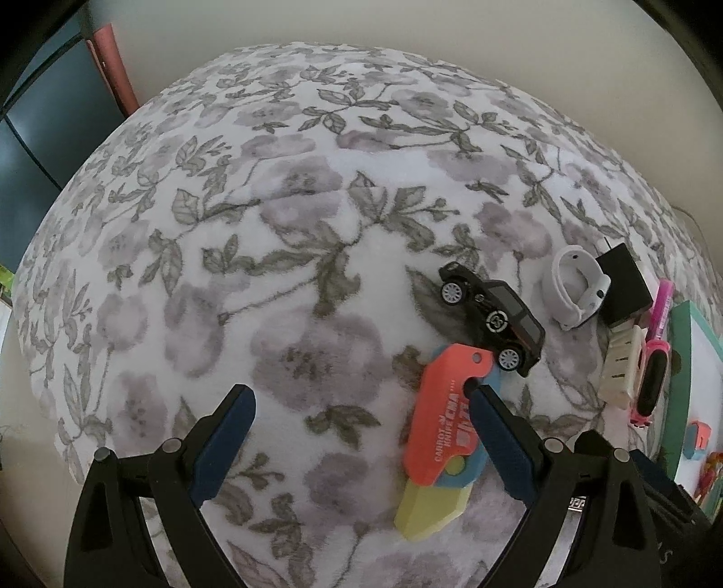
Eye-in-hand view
Between the floral blanket at pixel (280, 281) and the point at (283, 254), what's the distance in cm?
1.9
How far into the scene is the point at (188, 338), counting from the camera in cm?
15.0
Where along the depth axis is the floral blanket at pixel (280, 281), counting from the camera in cm?
16.3
Taking depth into account, what's the distance between the point at (554, 370) and the point at (188, 406) in cm?
22.8
Tell me: the point at (433, 219) or the point at (554, 370), which is nearer the camera?
point at (554, 370)
How much extra depth does the point at (536, 122) have over the point at (283, 254) in cm?
7.3
